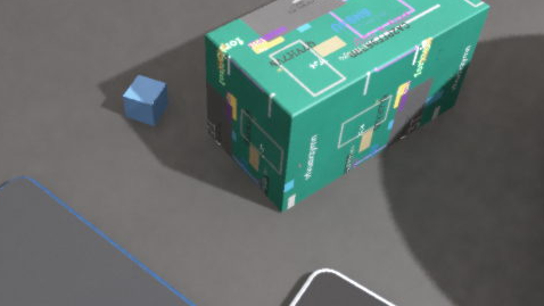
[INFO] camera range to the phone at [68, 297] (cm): 32.7
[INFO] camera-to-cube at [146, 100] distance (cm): 39.4
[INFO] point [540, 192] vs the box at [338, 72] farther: point [540, 192]
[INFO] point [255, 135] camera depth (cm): 35.4
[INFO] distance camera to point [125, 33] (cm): 45.7
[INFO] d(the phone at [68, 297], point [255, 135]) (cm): 12.1
